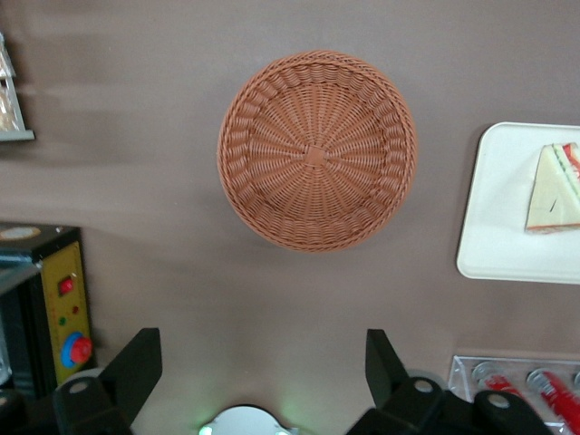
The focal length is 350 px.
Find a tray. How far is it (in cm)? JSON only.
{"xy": [496, 248], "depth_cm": 60.7}
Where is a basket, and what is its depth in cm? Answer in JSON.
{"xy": [317, 149], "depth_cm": 55.3}
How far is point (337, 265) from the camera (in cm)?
62.5
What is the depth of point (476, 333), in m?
0.659
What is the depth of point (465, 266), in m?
0.614
